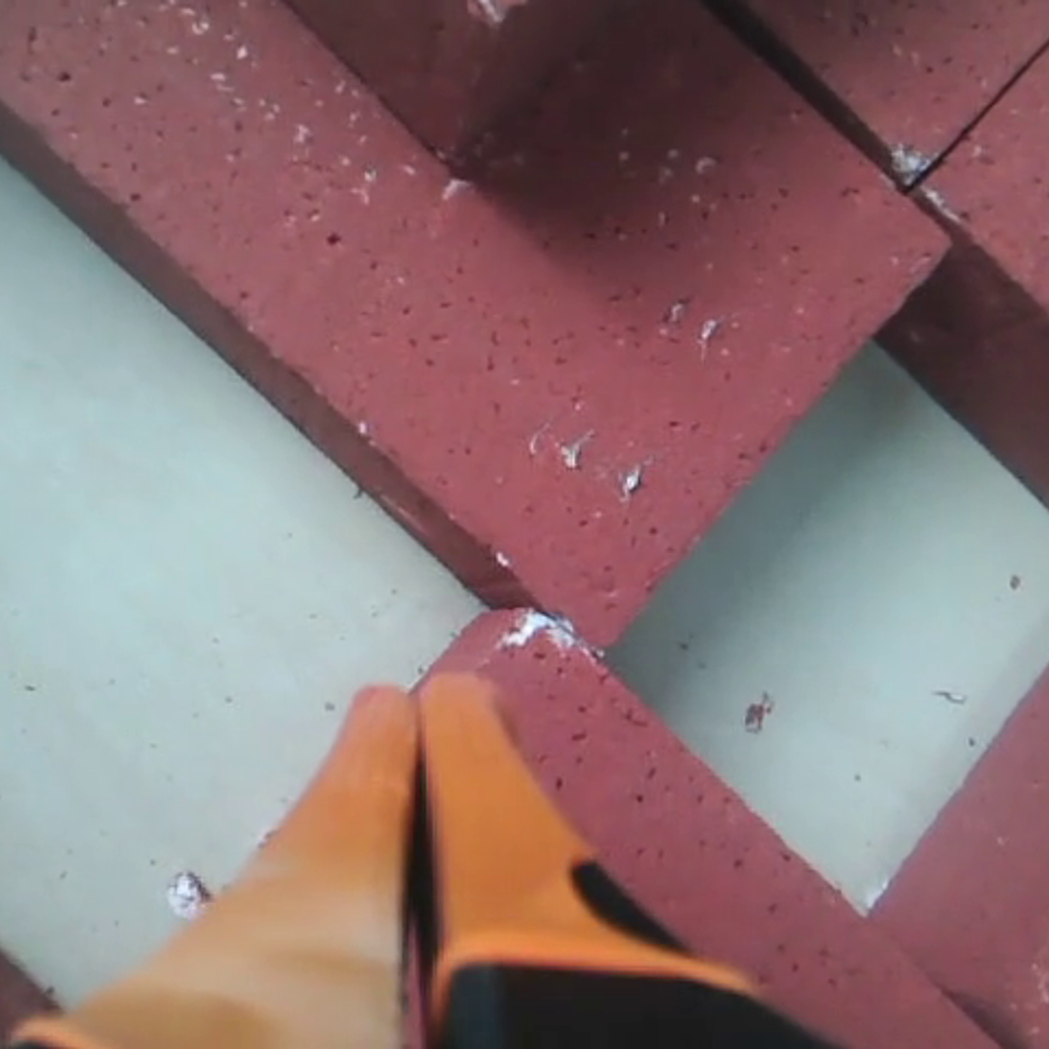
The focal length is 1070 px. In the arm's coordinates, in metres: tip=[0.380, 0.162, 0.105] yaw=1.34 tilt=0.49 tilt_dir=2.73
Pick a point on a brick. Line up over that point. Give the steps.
Brick: at (1023, 934)
Going straight down, the gripper lands at: (362, 688)
Offset right in the picture ≈ 0.127 m
Offset up in the picture ≈ -0.042 m
Picture right, in the arm's axes = (cos(yaw), sin(yaw)) = (cos(1.34), sin(1.34)) = (0.229, 0.973)
Picture up, in the arm's axes = (-sin(yaw), cos(yaw)) = (-0.973, 0.229)
Move = offset right × picture right + offset up × picture up = 0.127 × (0.229, 0.973) + (-0.042) × (-0.973, 0.229) = (0.070, 0.114) m
Target = tip + move = (0.380, 0.162) + (0.070, 0.114) = (0.450, 0.276) m
Distance to move = √(0.070² + 0.114²) = 0.134 m
Lined up before the move (within 0.02 m)? 0.134 ≥ 0.02, so no
